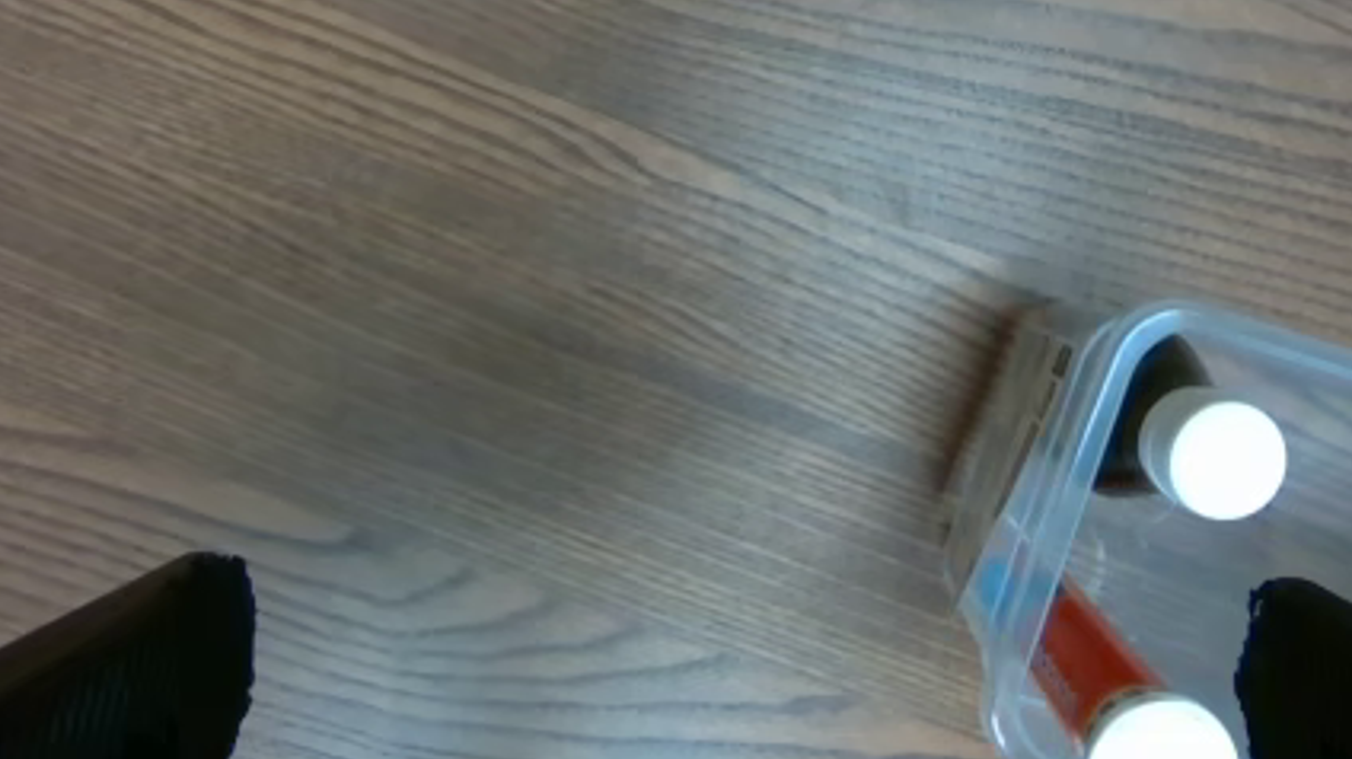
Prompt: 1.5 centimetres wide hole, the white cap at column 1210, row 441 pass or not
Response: nope

